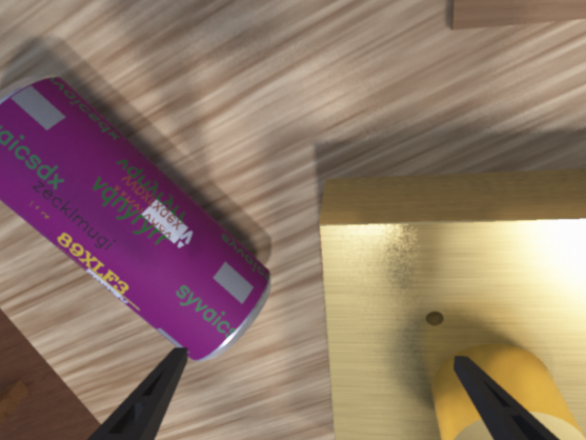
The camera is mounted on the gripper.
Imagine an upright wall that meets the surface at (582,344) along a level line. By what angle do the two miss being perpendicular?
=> approximately 0 deg
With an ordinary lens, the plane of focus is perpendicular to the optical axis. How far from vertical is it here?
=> approximately 63 deg
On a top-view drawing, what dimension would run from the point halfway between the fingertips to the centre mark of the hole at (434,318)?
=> approximately 1.7 inches
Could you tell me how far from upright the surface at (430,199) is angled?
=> approximately 0 deg
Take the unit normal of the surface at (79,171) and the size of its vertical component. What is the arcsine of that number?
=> approximately 48 deg
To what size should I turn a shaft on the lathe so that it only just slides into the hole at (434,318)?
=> approximately 0.3 inches
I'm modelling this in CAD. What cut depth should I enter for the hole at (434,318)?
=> approximately 0.2 inches
